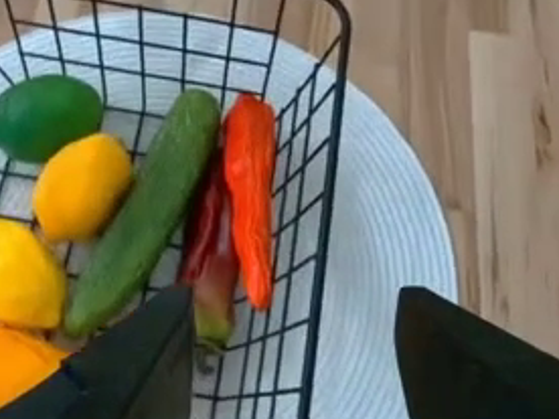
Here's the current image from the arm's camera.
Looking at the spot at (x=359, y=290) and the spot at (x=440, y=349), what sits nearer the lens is the spot at (x=440, y=349).
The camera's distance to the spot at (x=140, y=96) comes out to 43.7 centimeters.
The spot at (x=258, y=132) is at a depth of 38.8 centimeters.
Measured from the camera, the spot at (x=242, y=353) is 38.5 centimeters away.
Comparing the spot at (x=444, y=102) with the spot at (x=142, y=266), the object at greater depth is the spot at (x=444, y=102).
